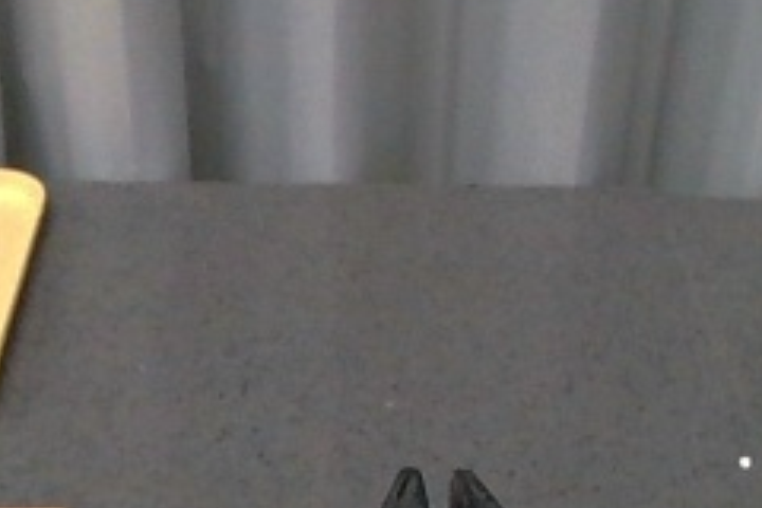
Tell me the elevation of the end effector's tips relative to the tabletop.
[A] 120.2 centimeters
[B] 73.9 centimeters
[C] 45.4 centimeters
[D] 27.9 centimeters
D
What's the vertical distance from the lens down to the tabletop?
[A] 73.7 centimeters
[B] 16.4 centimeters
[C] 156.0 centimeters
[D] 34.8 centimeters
D
